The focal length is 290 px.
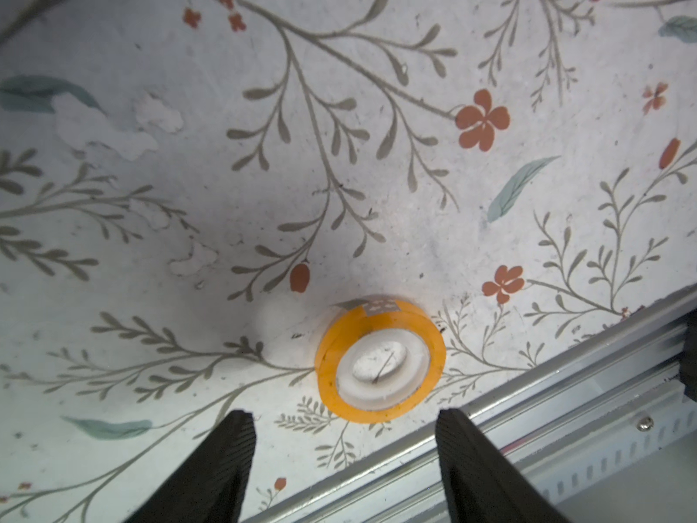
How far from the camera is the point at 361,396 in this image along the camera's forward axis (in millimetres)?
123

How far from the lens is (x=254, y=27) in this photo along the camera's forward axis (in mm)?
75

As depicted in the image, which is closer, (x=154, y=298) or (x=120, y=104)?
(x=120, y=104)

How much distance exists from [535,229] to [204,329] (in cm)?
13.0

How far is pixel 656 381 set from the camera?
0.591ft

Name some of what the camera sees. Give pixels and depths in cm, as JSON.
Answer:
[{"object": "mat", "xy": [425, 236], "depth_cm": 10.6}]

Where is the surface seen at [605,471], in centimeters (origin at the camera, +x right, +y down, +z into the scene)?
(18.7, 14.3, 21.0)

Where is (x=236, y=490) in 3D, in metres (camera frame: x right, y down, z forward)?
(-0.032, 0.061, 0.084)

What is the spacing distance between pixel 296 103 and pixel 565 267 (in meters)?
0.127

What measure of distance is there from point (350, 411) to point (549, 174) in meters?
0.116

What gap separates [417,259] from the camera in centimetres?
10.9

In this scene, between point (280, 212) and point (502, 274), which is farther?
point (502, 274)

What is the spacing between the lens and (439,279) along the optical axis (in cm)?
11.5

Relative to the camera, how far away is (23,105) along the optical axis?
2.82 inches

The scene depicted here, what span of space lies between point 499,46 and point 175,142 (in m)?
0.098

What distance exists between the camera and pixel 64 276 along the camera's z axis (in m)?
0.088

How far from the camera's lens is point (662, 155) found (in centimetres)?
11.5

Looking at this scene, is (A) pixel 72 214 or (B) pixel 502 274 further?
(B) pixel 502 274
